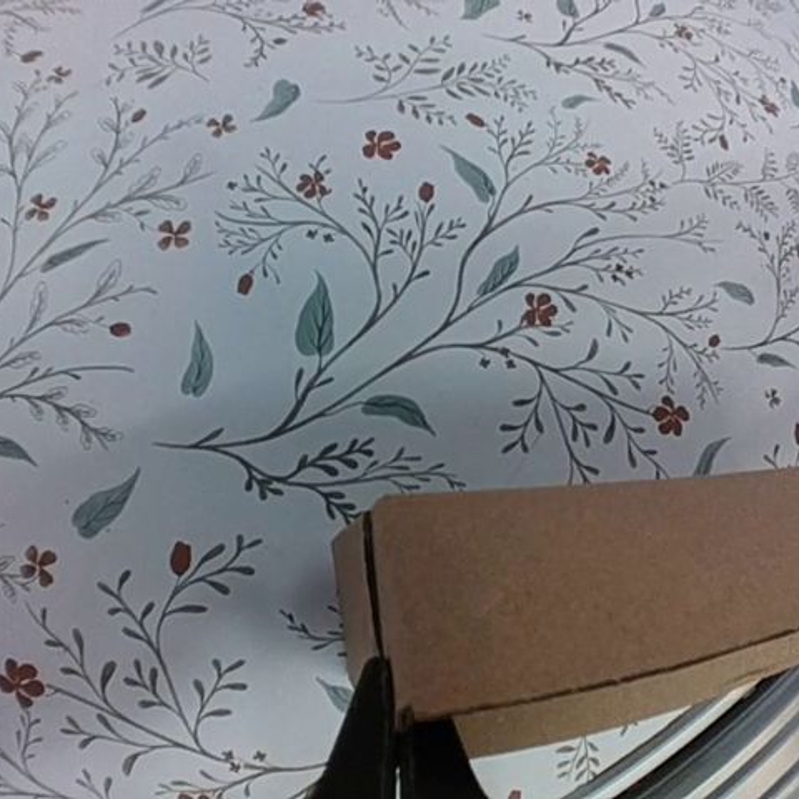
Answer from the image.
Q: The cardboard @ [540, 616]: left or right of the hand?
A: Right
Q: In the gripper's own coordinates, how far up or down is the cardboard @ [540, 616] from its approach axis?
A: 2.1 cm up
